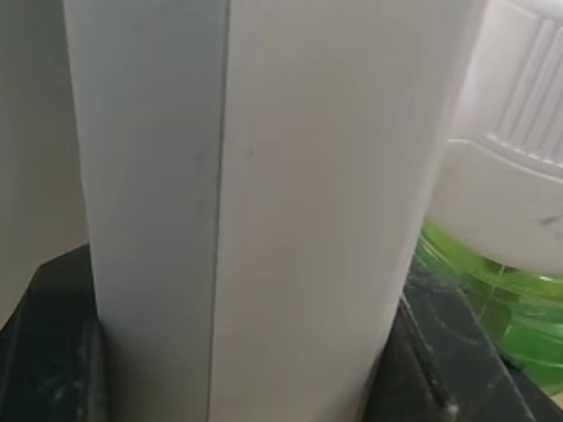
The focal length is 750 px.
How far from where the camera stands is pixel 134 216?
6.1 centimetres

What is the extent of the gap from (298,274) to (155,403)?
0.02 metres

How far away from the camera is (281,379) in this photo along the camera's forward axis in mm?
71

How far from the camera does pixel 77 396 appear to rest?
6.2cm

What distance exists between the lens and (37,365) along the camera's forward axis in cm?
6.5

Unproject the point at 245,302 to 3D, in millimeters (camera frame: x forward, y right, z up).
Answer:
(64, -3, -8)

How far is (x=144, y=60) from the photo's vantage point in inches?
2.15

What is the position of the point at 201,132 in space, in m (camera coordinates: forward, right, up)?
(0.057, -0.006, 0.006)

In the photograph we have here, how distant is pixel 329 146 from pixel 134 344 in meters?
0.03

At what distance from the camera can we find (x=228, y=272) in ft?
0.20

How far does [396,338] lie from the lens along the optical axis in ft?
0.24

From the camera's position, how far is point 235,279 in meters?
0.06

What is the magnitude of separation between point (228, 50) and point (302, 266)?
19 mm

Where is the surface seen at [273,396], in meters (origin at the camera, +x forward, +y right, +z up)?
(0.072, -0.001, -0.017)

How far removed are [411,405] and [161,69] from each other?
0.118 feet

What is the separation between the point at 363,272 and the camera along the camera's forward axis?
0.07 metres
